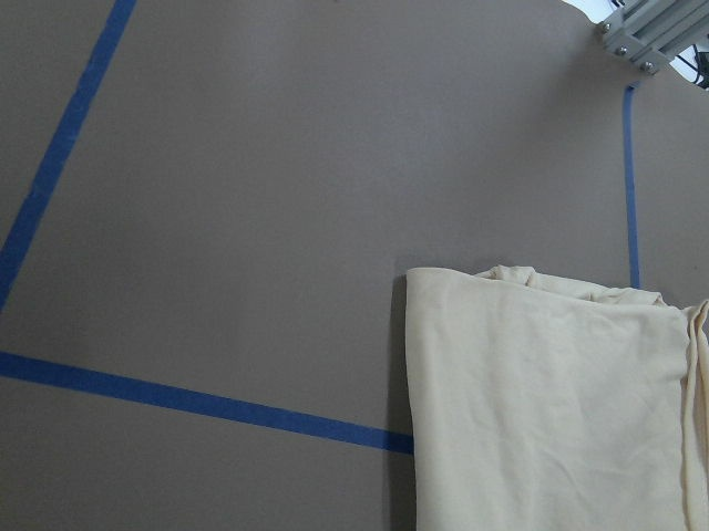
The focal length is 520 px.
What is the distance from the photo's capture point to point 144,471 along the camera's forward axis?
0.231 m

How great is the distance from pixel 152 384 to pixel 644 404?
317mm

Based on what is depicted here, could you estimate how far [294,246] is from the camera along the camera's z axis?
0.292 metres

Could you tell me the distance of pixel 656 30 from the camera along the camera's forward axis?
44.4 centimetres

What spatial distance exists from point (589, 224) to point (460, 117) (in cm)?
13.2

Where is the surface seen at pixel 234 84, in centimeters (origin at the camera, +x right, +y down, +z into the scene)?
(-7.2, -11.0, 30.7)

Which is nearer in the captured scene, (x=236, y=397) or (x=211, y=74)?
(x=236, y=397)

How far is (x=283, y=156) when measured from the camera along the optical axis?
0.306 m

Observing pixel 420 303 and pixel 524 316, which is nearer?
pixel 420 303

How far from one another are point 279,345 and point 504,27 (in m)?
0.326

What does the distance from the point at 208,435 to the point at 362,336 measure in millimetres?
97

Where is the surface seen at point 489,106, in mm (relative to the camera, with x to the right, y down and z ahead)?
(101, -122, 388)

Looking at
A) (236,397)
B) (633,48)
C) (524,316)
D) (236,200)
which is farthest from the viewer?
(633,48)

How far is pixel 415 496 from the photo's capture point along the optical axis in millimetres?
280

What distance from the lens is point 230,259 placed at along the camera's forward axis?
275 mm

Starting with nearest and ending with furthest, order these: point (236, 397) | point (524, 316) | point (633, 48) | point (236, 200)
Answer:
point (236, 397) < point (236, 200) < point (524, 316) < point (633, 48)

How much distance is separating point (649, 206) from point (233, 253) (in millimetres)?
354

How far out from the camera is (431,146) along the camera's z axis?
0.355 m

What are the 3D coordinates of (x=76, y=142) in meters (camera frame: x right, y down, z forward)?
(-0.141, -0.064, 0.261)

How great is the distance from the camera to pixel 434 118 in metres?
0.363

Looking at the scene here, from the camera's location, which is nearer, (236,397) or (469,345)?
(236,397)

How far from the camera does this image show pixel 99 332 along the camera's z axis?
240 millimetres

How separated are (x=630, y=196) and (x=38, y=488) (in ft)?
1.462
